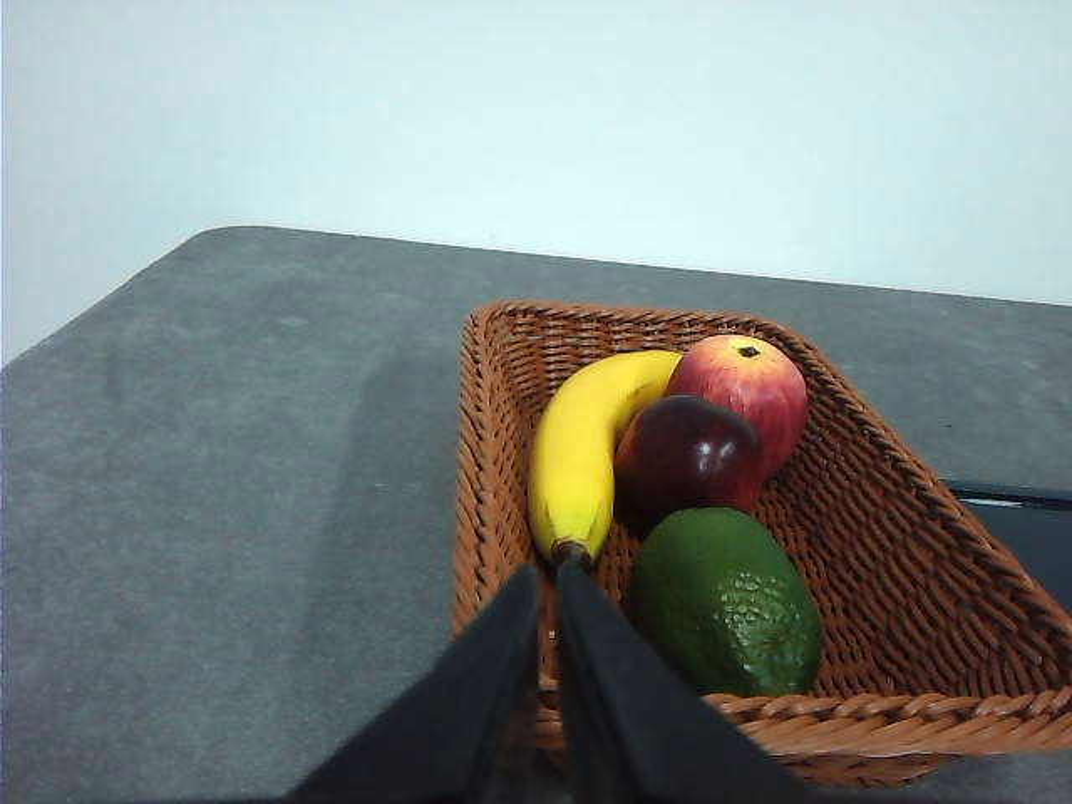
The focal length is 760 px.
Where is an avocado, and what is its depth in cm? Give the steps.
Position in the image: (721, 602)
Edge pixels: (630, 602), (813, 602)
Size in the image = 813 − 630 = 183 px
Real size ≈ 6.2 cm
Depth = focal length × real size / size in the image = 760 × 6.2 / 183 = 25.7 cm
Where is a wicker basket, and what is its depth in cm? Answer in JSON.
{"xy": [947, 649], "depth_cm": 26.7}
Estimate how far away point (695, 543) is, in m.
0.259
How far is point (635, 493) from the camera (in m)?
0.325
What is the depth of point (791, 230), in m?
0.729
